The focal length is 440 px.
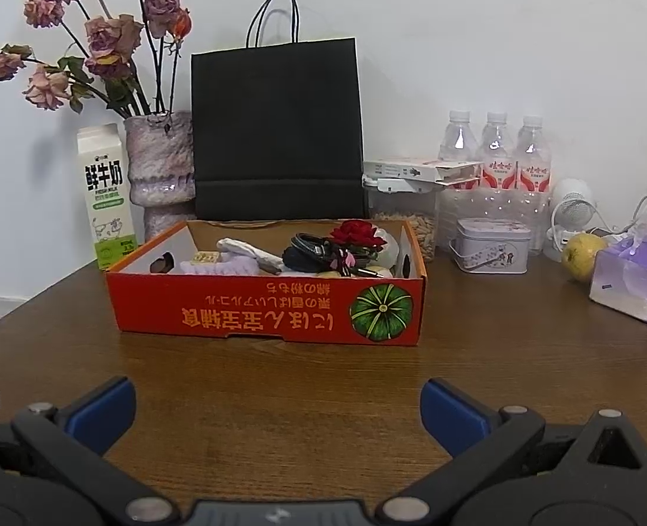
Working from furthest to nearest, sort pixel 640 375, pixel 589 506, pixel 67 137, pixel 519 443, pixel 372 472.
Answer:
pixel 67 137 → pixel 640 375 → pixel 372 472 → pixel 519 443 → pixel 589 506

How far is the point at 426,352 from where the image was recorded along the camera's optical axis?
1.325 feet

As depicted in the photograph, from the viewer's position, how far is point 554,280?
1.838 ft

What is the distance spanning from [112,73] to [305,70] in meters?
0.275

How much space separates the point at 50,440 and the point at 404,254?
50.9 cm

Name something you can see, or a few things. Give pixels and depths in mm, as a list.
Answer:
- purple tissue pack (634, 283): 440 mm
- pear (583, 257): 525 mm
- brown wooden table (278, 383): 363 mm
- small tin (493, 245): 584 mm
- red rose (358, 235): 453 mm
- shallow red cardboard box (266, 318): 419 mm

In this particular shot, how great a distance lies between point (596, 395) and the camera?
31.7 centimetres

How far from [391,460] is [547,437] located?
8.45 inches

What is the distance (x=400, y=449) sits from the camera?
0.282 m

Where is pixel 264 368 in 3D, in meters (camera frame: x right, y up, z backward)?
(-0.052, -0.095, -0.384)

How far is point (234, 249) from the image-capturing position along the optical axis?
505 millimetres

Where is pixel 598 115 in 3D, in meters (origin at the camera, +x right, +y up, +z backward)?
(0.483, 0.256, -0.618)

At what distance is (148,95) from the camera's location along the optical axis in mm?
723

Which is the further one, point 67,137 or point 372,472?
point 67,137

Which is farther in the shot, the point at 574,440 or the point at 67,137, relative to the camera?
the point at 67,137

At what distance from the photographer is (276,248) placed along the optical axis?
2.070ft

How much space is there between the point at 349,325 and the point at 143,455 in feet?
0.726

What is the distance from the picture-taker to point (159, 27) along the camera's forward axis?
509 mm
